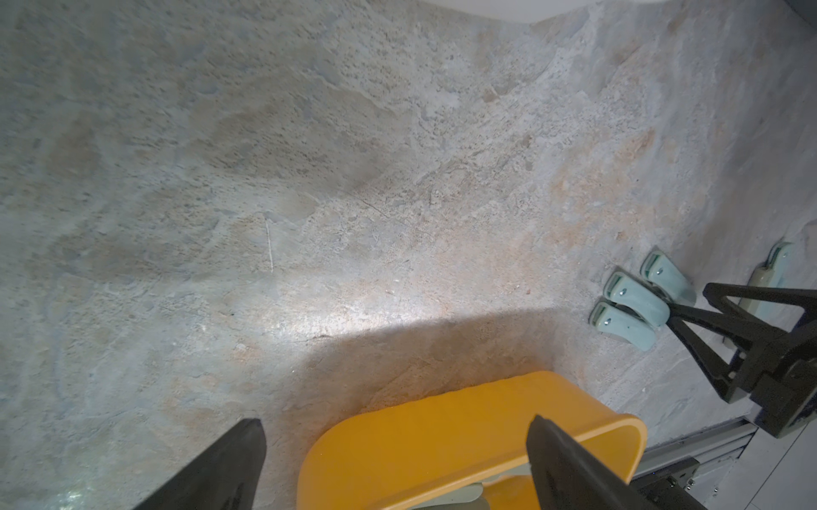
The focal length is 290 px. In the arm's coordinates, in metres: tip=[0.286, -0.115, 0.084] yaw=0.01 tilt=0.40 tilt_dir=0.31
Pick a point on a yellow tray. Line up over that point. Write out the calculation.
Yellow tray: pixel (395, 455)
Going straight down, the gripper lands at: (348, 319)
Error right in the picture ~ 0.012 m
Error up in the picture ~ -0.057 m
Picture right, in the arm's axes = (cos(yaw), sin(yaw)) = (cos(0.01), sin(0.01)) = (1.000, 0.010)
Picture up, in the arm's axes = (-sin(yaw), cos(yaw)) = (-0.010, 1.000)
Move = error right * picture right + error up * picture up = 0.012 * (1.000, 0.010) + (-0.057) * (-0.010, 1.000) = (0.013, -0.057) m
New position = tip + move = (0.286, -0.115) + (0.013, -0.057) = (0.299, -0.172) m
Distance to move = sqrt(0.013**2 + (-0.057)**2) = 0.058 m
Already lined up (within 0.02 m)? 0.058 >= 0.02, so no
